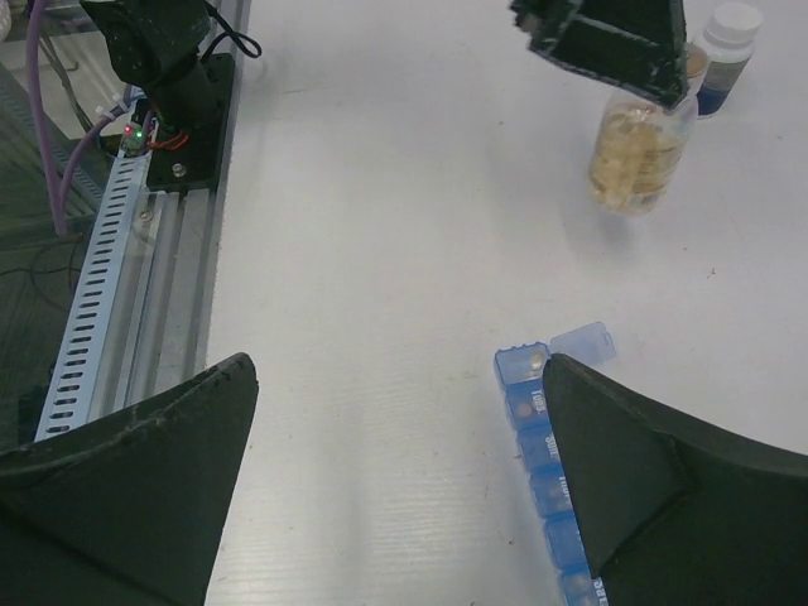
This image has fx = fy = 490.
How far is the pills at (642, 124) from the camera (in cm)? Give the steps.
Actual size ≈ 5.1 cm
Edges: (605, 111), (687, 141)
Size in pixels = √((687 − 605)² + (141 − 111)²) = 87 px
Depth = focal length × actual size ÷ size in pixels = 490 × 5.1 ÷ 87 = 28.7 cm
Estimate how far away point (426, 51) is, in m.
0.55
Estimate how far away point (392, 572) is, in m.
0.30
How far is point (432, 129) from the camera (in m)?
0.49
